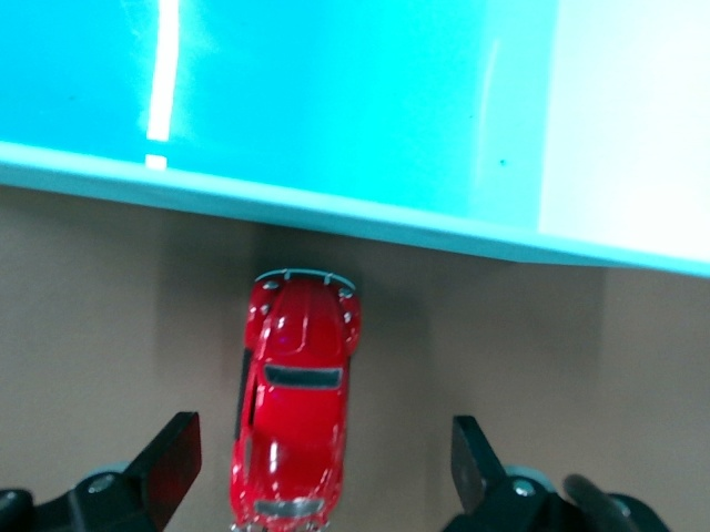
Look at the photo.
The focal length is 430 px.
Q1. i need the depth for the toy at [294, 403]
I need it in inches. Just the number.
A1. 6.3

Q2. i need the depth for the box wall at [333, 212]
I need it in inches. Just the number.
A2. 3.9

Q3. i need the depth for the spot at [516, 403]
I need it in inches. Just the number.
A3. 8.6

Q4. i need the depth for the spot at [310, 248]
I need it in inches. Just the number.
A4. 7.7

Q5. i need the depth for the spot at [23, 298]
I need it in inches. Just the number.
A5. 6.7

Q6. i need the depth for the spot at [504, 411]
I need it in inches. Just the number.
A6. 8.5

